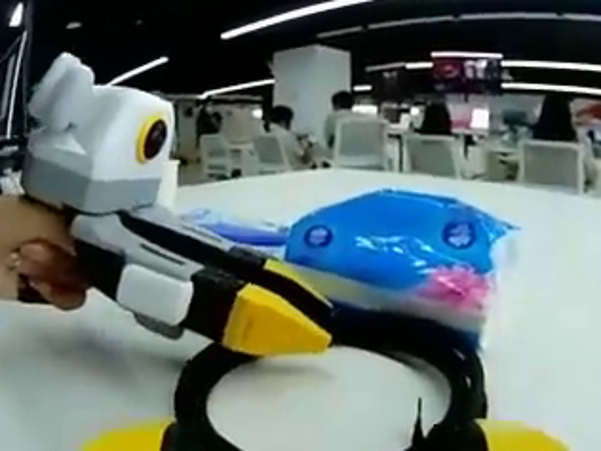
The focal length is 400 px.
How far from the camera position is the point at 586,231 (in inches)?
18.47

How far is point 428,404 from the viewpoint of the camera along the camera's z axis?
0.520 feet

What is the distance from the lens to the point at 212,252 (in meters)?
0.223

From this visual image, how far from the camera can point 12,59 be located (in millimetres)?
705

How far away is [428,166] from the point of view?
2734mm

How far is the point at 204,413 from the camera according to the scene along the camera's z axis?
0.143m

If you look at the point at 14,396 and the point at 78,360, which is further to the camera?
the point at 78,360

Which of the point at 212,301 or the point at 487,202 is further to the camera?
the point at 487,202

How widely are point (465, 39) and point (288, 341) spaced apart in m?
5.465

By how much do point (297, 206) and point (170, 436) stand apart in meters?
0.583

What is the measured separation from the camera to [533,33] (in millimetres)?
4185

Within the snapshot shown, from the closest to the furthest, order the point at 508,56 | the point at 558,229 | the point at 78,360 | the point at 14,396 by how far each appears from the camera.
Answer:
the point at 14,396 < the point at 78,360 < the point at 558,229 < the point at 508,56

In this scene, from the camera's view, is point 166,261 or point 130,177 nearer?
point 166,261

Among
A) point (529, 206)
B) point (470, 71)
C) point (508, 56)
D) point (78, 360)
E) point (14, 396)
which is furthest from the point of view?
point (508, 56)

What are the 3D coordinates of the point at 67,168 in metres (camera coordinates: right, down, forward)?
(-0.114, -0.029, 0.174)

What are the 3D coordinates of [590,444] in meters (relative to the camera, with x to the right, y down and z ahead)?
(0.116, 0.086, 0.114)

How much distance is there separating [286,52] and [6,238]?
5.266m

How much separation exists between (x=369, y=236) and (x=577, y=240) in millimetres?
356

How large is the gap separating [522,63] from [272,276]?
214.84 inches

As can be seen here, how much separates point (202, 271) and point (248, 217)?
39.5cm

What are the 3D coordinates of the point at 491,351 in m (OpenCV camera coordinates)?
(0.105, 0.068, 0.198)

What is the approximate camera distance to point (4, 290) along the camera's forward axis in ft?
0.618

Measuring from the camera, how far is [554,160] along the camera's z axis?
2.137 metres
